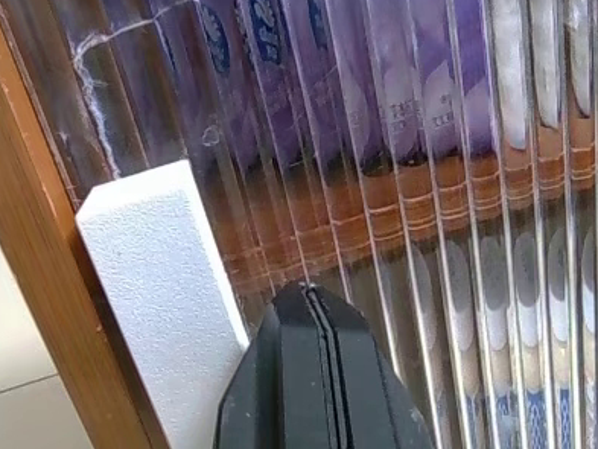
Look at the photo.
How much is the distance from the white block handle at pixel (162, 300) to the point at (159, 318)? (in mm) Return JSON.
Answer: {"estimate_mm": 3}
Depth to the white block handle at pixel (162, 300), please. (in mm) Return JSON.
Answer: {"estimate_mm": 92}
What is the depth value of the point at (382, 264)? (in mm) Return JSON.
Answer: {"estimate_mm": 127}
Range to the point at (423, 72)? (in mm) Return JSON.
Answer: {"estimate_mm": 114}
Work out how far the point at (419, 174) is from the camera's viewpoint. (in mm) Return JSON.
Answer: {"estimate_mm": 123}
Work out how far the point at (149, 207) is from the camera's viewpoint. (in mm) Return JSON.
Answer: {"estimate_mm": 89}
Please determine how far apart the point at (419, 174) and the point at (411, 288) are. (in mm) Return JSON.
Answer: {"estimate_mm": 23}
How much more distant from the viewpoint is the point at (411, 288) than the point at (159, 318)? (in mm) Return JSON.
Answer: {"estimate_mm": 32}
